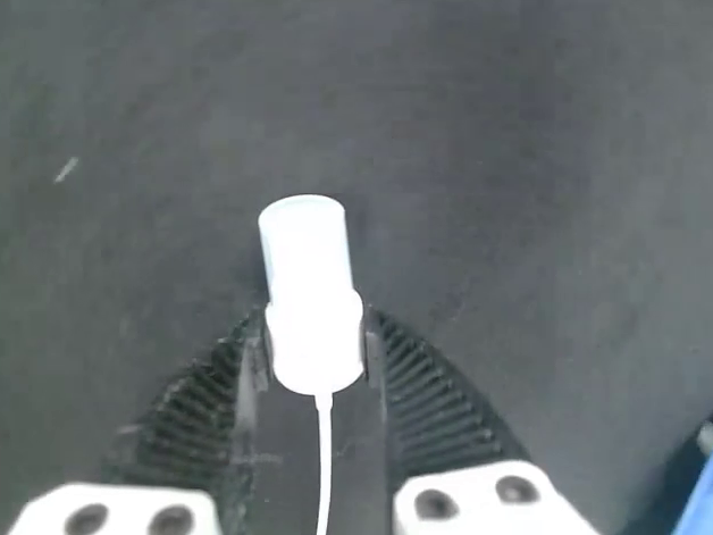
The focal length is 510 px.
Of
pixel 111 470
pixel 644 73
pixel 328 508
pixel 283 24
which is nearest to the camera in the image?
pixel 111 470

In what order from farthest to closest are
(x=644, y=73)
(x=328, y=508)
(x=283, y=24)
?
(x=328, y=508), (x=644, y=73), (x=283, y=24)

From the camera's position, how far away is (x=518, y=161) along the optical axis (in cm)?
13.9

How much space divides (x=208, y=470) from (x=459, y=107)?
97mm

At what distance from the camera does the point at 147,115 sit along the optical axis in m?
0.103

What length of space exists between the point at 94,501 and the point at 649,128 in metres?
0.162

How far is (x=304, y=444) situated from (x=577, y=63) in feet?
0.430

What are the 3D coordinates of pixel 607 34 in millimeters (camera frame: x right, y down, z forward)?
(64, -59, 131)

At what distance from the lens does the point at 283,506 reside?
167 mm

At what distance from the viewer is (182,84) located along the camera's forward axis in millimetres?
102

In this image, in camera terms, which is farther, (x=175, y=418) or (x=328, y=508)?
(x=328, y=508)

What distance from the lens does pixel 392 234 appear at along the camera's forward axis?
0.136 m

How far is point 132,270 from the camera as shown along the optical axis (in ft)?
0.381

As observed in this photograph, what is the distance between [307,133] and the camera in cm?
11.6

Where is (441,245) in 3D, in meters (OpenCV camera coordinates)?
(0.023, -0.006, 0.143)

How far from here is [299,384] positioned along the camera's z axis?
0.416 feet

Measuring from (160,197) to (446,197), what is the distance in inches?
2.80

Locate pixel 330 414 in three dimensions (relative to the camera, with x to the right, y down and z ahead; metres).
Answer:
(-0.008, 0.045, 0.157)

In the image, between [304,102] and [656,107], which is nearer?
[304,102]

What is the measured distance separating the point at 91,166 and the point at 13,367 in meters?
0.051

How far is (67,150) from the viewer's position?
10.0 centimetres

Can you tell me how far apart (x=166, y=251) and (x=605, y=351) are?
0.157m
